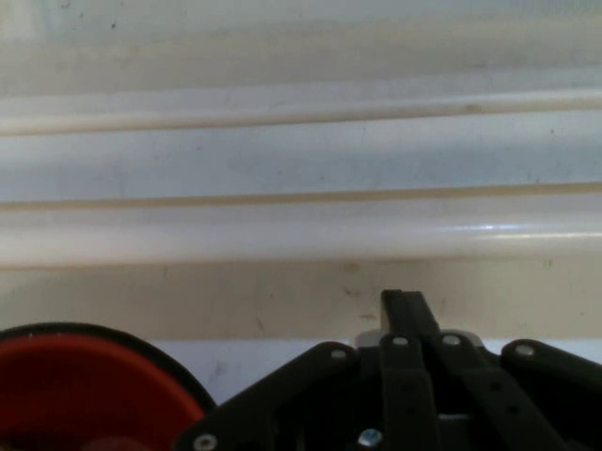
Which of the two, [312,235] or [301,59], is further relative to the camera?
[301,59]

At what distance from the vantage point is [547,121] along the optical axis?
0.883 feet

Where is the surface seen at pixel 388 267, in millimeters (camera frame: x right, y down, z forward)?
(39, 19, 257)

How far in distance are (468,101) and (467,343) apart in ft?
0.564

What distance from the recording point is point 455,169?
0.267 metres

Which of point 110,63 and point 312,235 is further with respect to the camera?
point 110,63

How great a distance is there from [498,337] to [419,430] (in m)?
0.162

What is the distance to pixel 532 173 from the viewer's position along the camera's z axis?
0.263 m

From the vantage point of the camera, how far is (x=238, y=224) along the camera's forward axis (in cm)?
16.3

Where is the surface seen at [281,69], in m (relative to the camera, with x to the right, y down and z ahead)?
(-0.010, -0.081, 0.294)

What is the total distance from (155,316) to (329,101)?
0.441 ft

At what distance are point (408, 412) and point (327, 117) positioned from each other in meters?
0.202

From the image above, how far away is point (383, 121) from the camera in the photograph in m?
0.279

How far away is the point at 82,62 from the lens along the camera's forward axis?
30.9 cm

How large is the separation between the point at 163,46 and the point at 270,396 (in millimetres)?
241

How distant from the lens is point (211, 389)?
25.0cm

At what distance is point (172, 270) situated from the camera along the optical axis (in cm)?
26.9

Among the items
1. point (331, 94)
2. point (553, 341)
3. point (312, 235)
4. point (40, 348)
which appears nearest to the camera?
point (312, 235)

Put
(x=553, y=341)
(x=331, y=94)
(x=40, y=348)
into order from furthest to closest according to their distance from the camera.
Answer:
(x=331, y=94), (x=553, y=341), (x=40, y=348)

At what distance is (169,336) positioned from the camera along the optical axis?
25.9 centimetres

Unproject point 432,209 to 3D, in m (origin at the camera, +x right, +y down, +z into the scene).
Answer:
(0.037, -0.004, 0.159)

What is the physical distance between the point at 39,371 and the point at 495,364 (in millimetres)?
171

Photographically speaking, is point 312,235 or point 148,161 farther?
point 148,161
